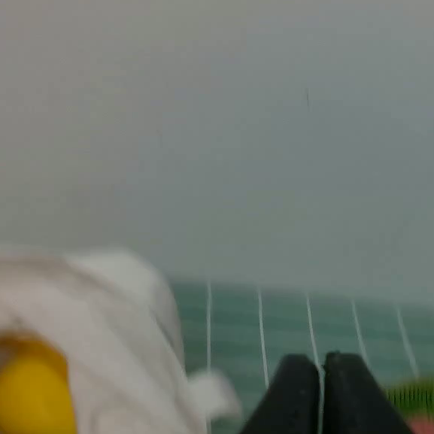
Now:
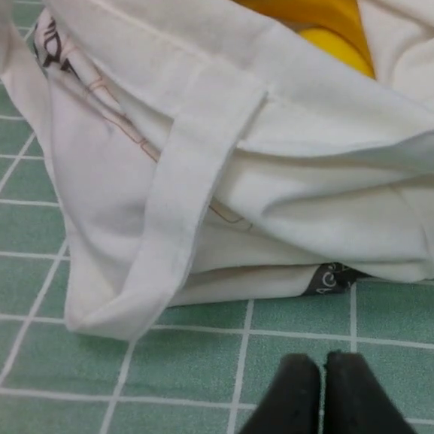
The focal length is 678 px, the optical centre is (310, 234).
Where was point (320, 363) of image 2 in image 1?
on the gripper
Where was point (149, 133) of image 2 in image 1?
out of view
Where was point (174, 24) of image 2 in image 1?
out of view
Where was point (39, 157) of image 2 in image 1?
out of view
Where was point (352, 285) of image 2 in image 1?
out of view
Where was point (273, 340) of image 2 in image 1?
out of view
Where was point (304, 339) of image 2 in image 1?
out of view
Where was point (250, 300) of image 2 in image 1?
out of view
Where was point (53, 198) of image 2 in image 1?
out of view
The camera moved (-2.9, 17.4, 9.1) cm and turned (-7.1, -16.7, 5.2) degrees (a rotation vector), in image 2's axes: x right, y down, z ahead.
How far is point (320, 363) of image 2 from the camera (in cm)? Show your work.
In image 1: it moves with the camera, so can't triangulate
Estimated depth: about 27.6 cm
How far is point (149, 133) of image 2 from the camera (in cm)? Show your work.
In image 1: out of view, so can't triangulate
Estimated depth: about 27.0 cm
